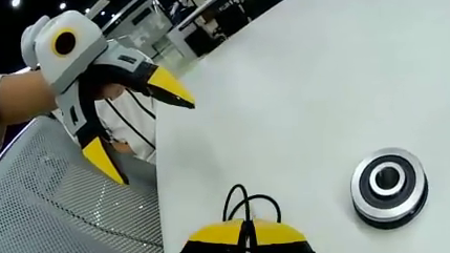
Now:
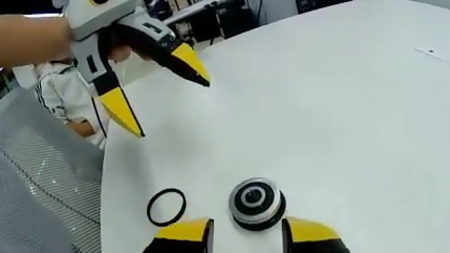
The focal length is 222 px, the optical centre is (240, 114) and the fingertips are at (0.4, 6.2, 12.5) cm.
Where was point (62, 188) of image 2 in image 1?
[125, 208]
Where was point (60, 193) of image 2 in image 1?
[120, 216]
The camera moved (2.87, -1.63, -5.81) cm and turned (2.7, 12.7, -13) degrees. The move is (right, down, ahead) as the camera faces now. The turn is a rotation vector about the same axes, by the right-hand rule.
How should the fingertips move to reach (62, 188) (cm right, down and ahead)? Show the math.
Same point in image 1: (125, 208)
Lens distortion: too large to triangulate
Depth ~ 20.5 cm
Right of the camera ~ -23.0 cm
Down from the camera ~ 9.6 cm
Offset = (right, down, depth) - fingertips = (-23.0, 9.6, 20.5) - (0.4, 6.2, 12.5) = (-23.4, 3.4, 8.0) cm
Between the fingers? no
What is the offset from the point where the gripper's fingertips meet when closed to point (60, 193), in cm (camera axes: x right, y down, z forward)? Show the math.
Same point in image 1: (120, 216)
Lens distortion: too large to triangulate
Depth ~ 19.8 cm
Right of the camera ~ -22.9 cm
Down from the camera ~ 10.1 cm
Offset = (right, down, depth) - fingertips = (-22.9, 10.1, 19.8) - (0.4, 6.2, 12.5) = (-23.3, 3.9, 7.3) cm
Between the fingers? no
